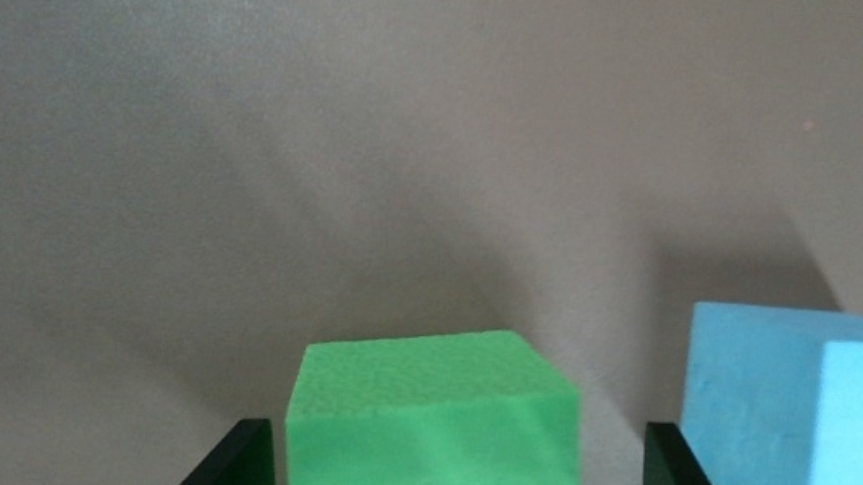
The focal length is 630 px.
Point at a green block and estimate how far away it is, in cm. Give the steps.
Location: (433, 447)
Opposite edges: (288, 469), (579, 465)
Apparent size = √((579 − 288)² + (469 − 465)²) = 291 px
Real size ≈ 5.7 cm
Distance = focal length × real size / apparent size = 630 × 5.7 / 291 = 12.3 cm
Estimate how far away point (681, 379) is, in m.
0.204
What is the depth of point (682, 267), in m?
0.203
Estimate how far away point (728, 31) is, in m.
0.203
